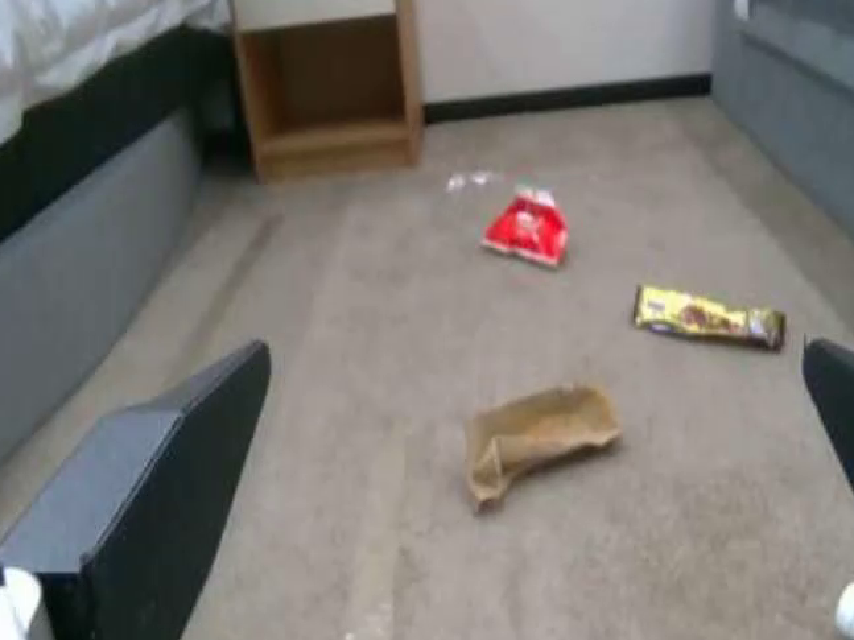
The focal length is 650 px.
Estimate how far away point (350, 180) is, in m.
1.588
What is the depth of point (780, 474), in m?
0.695
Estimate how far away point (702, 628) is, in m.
0.560
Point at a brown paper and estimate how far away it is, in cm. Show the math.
Location: (537, 434)
Opposite edges: (464, 469), (610, 398)
Span in the image = √((610 - 464)² + (469 - 398)²) = 162 px
Physical span ≈ 17.7 cm
Distance from the camera = focal length · physical span / span in the image = 650 · 17.7 / 162 = 71.0 cm
